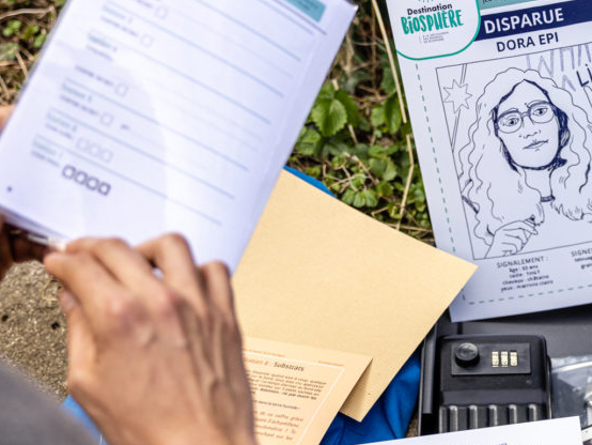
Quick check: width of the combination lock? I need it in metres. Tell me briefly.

Something like 0.065 meters.

